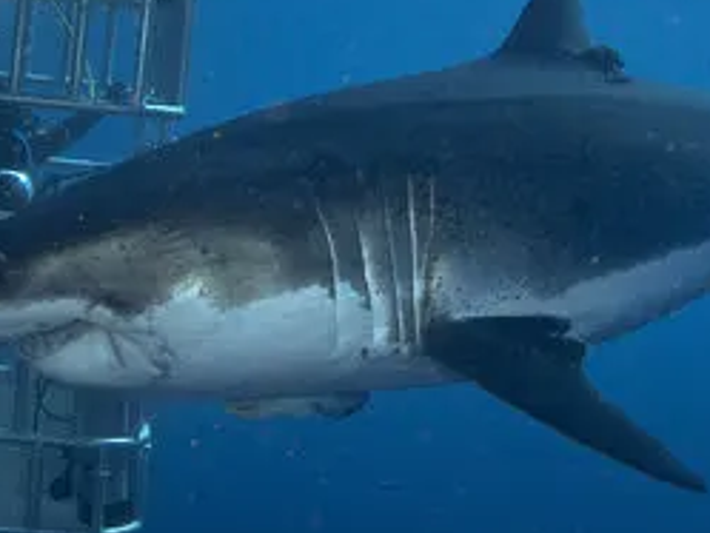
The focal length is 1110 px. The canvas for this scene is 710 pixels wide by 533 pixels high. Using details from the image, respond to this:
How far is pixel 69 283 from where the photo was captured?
2.47m

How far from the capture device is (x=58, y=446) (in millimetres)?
4327

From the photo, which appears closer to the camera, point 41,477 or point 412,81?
point 412,81

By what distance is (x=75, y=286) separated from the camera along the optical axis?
247 cm

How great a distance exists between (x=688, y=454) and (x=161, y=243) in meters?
31.3

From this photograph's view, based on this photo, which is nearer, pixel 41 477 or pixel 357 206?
pixel 357 206

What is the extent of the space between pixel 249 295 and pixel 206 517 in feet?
56.8

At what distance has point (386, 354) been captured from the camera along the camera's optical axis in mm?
2973

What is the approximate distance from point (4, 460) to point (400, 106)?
259 centimetres

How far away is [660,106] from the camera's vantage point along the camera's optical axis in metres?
4.09

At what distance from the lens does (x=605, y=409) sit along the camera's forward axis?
2.83 metres

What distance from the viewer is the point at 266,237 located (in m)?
2.68

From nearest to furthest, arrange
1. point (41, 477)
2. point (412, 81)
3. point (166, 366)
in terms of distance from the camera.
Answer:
point (166, 366), point (412, 81), point (41, 477)

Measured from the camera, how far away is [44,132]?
5949 mm

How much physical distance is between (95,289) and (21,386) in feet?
6.36

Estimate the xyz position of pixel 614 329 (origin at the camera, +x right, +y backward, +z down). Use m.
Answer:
(0.86, -3.70, 0.20)

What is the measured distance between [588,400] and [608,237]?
2.66 ft

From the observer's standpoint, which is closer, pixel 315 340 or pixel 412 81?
pixel 315 340

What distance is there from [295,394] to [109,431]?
1510 millimetres

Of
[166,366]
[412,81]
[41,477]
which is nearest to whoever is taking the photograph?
[166,366]

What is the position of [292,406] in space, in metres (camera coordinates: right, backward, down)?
(-0.20, -3.70, 0.45)

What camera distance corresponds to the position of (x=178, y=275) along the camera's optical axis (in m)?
2.56

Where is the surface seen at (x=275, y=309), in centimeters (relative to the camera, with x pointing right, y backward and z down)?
(-19, -271, 10)
